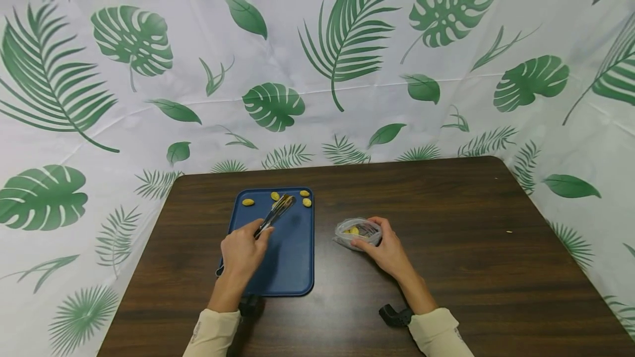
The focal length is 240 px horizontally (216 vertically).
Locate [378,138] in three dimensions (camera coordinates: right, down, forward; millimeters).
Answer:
(180, -129, 670)

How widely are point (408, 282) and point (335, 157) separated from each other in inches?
16.34

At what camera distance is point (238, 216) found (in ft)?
2.110

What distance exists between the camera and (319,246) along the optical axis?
1.891 feet

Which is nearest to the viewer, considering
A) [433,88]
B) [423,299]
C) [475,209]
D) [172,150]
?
[423,299]

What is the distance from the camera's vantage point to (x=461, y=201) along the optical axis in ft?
2.084

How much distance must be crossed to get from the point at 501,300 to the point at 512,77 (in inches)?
21.30

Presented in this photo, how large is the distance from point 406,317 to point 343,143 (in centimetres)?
47.7

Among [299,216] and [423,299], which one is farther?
[299,216]

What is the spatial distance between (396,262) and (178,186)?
684 millimetres

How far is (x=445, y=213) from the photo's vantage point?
616 mm

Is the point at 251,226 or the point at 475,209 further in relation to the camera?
the point at 475,209

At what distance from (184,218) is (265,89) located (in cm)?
43.6

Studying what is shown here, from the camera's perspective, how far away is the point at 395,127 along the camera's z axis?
0.646 m

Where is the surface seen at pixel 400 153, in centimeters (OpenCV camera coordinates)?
(26.0, -8.6, 71.8)

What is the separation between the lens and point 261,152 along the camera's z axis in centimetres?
70.3

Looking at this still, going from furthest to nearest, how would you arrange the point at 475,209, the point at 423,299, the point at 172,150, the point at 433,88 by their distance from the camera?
the point at 172,150 → the point at 475,209 → the point at 433,88 → the point at 423,299

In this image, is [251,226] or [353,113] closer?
[251,226]

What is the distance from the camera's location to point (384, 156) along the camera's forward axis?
72.6 cm

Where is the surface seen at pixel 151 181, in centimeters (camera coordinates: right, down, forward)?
(-46.3, 0.7, 67.1)

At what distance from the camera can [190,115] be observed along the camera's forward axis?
0.607 meters

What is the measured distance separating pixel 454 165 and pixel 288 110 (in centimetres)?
53.4

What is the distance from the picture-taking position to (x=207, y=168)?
0.750 m
